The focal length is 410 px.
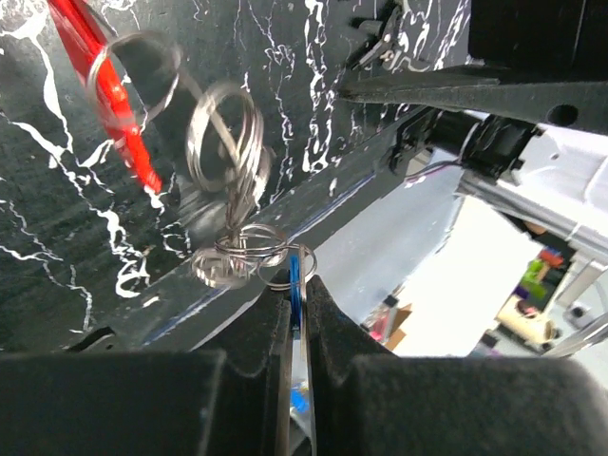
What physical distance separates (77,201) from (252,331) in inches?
8.08

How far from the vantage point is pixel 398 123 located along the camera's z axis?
20.89 inches

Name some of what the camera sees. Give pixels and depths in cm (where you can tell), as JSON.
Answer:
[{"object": "keys", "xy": [294, 279], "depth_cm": 12.4}, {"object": "red keyring", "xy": [104, 90]}]

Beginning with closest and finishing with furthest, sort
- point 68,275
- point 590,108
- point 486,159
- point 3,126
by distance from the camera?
point 590,108 < point 3,126 < point 68,275 < point 486,159

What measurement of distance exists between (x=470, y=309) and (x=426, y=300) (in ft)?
0.950

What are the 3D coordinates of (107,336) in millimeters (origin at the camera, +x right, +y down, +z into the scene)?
(-157, 87, 326)

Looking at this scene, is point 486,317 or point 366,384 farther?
point 486,317

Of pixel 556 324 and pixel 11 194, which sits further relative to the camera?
pixel 556 324

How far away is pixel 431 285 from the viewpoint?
2814 millimetres

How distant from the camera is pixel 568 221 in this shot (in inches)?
28.90

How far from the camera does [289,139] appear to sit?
1.224 feet

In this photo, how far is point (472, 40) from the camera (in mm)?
193

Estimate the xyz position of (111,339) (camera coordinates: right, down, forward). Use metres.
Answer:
(-0.155, 0.090, 0.330)

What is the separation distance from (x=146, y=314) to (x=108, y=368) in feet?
1.130

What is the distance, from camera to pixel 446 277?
2.825m

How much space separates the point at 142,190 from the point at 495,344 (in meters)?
3.071

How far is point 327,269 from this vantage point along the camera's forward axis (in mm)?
595

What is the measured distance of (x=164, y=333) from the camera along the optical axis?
0.379 meters
